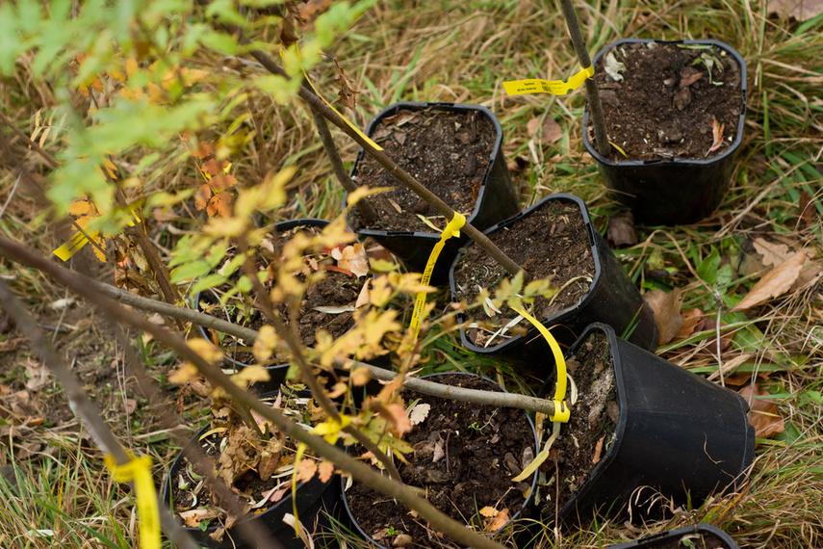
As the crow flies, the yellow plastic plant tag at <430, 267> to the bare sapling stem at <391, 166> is sixteen centimetres.
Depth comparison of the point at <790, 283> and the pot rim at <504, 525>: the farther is the point at <790, 283>.
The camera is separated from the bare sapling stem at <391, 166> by eighty-three centimetres.
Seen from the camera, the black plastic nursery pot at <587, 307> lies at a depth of ninety-eight centimetres.
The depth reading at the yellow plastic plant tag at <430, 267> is ninety-five centimetres.
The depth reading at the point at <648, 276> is one hundred nineteen centimetres.
